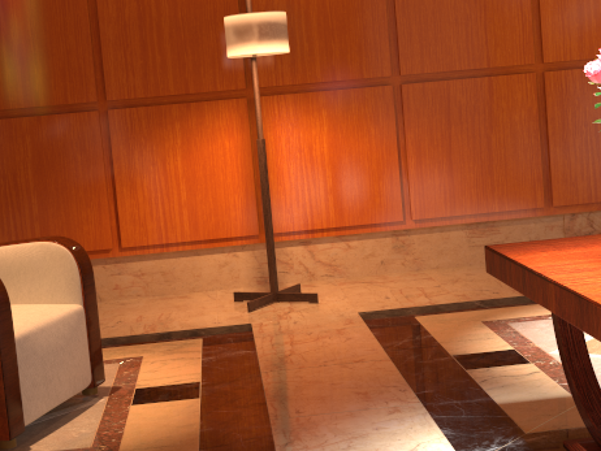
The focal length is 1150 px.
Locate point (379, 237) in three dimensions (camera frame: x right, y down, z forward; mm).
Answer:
(439, 65, 6430)

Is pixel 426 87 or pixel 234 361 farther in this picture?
pixel 426 87

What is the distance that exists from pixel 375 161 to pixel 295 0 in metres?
0.98

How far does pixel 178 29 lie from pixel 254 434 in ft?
10.3

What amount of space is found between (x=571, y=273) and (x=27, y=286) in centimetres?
213

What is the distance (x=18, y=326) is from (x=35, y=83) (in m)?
2.65

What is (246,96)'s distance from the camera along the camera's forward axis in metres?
6.26

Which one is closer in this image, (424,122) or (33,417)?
(33,417)

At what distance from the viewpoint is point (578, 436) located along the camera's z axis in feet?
10.8

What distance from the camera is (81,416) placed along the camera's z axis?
3989 millimetres

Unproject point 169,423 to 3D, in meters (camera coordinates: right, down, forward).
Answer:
(-0.43, 0.65, 3.81)

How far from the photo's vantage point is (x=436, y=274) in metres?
6.27

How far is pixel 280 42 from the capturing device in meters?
5.41

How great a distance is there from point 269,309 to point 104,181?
1.25m

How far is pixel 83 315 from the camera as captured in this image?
13.7 ft

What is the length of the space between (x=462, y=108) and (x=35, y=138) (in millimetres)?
2324

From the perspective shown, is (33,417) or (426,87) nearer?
(33,417)

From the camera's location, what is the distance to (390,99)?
6302 mm

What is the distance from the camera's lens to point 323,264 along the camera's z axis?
642 cm

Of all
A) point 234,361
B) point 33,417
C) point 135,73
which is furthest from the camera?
point 135,73

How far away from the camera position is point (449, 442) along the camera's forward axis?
11.0ft

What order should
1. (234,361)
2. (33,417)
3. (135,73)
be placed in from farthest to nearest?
(135,73) → (234,361) → (33,417)

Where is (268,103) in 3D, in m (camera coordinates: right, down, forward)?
(-0.17, -0.66, 6.25)
